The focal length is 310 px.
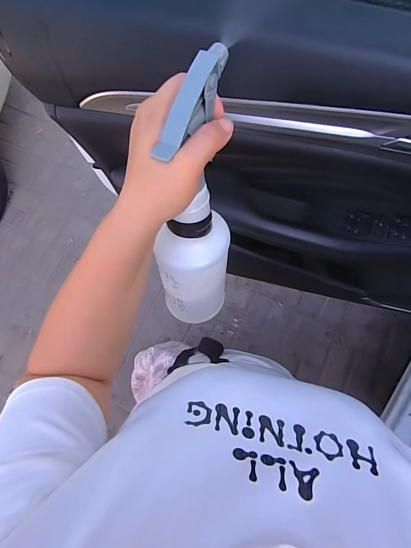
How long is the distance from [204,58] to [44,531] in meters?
0.305

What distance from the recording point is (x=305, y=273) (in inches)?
32.18

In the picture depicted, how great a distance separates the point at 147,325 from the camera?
1.389 meters

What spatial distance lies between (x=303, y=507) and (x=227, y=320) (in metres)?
1.136

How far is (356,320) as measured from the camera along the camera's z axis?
1318mm

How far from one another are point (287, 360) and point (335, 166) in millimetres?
991

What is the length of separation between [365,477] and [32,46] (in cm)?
50.2

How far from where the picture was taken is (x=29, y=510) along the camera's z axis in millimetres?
177

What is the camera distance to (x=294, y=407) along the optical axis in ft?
0.864

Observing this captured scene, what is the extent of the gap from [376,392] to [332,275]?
76.2 cm

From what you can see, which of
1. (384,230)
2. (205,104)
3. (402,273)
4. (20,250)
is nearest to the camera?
(205,104)

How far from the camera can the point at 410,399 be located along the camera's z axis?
2.977 feet

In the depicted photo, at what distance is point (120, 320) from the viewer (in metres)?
0.302

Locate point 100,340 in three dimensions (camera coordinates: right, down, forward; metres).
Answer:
(-0.097, 0.062, 0.292)

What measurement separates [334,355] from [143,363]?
35.97 inches

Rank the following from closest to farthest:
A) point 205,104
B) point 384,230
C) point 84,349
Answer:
point 205,104
point 84,349
point 384,230

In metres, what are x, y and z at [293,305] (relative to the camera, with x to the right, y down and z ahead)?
(0.388, 0.140, 1.385)

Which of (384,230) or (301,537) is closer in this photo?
(301,537)

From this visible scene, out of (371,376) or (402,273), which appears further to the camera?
(371,376)

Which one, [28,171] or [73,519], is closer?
[73,519]

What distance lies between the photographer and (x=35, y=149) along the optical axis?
1.576 meters

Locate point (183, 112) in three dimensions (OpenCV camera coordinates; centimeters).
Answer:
(-1.5, -11.1, 21.7)

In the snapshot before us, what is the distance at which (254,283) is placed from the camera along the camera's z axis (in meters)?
1.404
